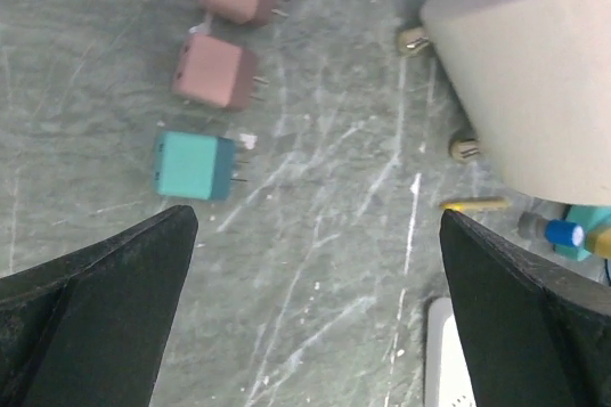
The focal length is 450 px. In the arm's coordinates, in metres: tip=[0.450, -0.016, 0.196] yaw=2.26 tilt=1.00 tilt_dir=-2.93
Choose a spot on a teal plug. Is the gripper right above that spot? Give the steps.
Teal plug: pixel (194, 163)
Going straight down, the gripper lands at: (193, 190)
Gap right in the image ≈ 0.001 m
Gap up in the image ≈ 0.017 m
Image right, in the arm's axes = (cos(yaw), sin(yaw)) = (cos(2.26), sin(2.26)) = (-0.636, 0.772)
Image up, in the arm's axes = (-sin(yaw), cos(yaw)) = (-0.772, -0.636)
Move = gap right × image right + gap up × image up = 0.001 × (-0.636, 0.772) + 0.017 × (-0.772, -0.636) = (-0.014, -0.010) m
Target = tip + move = (0.450, -0.016) + (-0.014, -0.010) = (0.436, -0.026) m
Distance to move = √((-0.014)² + (-0.010)²) = 0.017 m
Lined up (within 0.02 m)? 0.017 < 0.02, so yes
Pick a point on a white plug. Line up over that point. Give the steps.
White plug: pixel (450, 405)
Going straight down, the gripper lands at: (193, 190)
Gap right in the image ≈ 0.270 m
Gap up in the image ≈ -0.238 m
Image right, in the arm's axes = (cos(yaw), sin(yaw)) = (cos(2.26), sin(2.26)) = (-0.636, 0.772)
Image up, in the arm's axes = (-sin(yaw), cos(yaw)) = (-0.772, -0.636)
Move = gap right × image right + gap up × image up = 0.270 × (-0.636, 0.772) + (-0.238) × (-0.772, -0.636) = (0.012, 0.360) m
Target = tip + move = (0.450, -0.016) + (0.012, 0.360) = (0.462, 0.344) m
Distance to move = √(0.012² + 0.360²) = 0.360 m
Lined up before moving (within 0.02 m)? 0.360 ≥ 0.02, so no
